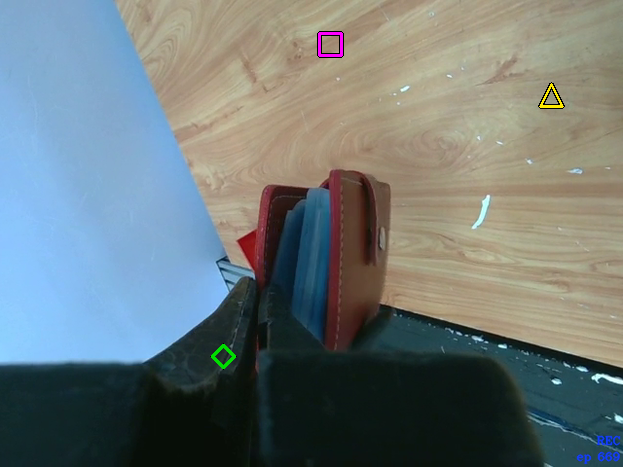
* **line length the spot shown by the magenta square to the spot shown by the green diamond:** 12.8 inches.
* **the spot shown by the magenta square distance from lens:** 13.6 inches.
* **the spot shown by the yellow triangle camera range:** 9.5 inches.
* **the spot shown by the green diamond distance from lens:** 3.0 inches.
